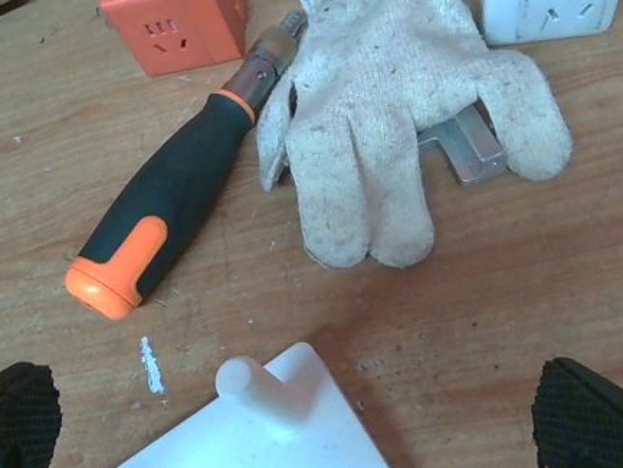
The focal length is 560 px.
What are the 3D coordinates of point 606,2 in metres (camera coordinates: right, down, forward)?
(0.131, -0.102, 0.244)

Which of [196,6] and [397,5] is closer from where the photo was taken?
[397,5]

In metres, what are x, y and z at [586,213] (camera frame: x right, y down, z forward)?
(0.112, -0.008, 0.232)

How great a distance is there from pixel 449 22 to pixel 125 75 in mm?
191

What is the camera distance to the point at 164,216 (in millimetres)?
239

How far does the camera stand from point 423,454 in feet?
0.681

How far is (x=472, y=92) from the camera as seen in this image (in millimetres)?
228

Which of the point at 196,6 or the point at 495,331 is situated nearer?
the point at 495,331

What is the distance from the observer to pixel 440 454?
0.677 ft

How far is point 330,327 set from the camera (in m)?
0.235

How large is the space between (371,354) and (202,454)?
0.243ft

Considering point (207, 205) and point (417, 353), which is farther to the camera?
point (207, 205)

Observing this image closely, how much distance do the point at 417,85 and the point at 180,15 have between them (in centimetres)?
13.2

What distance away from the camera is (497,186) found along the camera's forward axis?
0.804ft

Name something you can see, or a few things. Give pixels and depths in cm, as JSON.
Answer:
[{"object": "upright peg", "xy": [248, 386], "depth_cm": 15.6}]

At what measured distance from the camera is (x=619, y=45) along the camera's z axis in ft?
0.859

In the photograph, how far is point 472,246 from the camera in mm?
236
